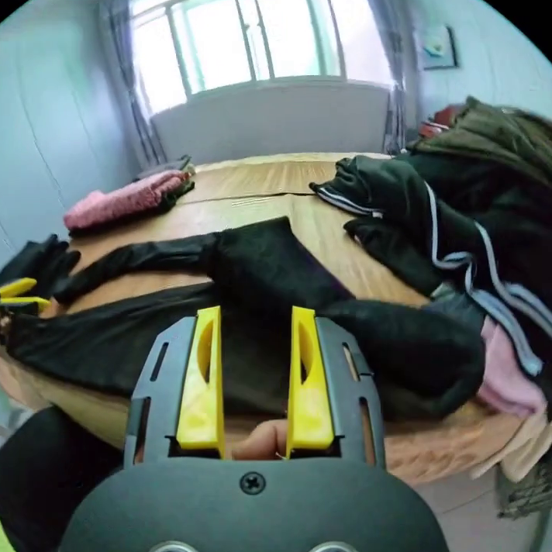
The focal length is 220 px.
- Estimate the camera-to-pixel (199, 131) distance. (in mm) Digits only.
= 1836
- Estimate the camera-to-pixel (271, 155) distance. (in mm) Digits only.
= 1411
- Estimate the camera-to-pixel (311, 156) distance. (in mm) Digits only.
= 1309
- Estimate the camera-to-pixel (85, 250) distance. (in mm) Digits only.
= 661
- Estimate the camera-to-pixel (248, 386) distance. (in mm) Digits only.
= 225
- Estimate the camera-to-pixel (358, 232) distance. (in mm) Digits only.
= 484
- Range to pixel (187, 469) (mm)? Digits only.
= 35
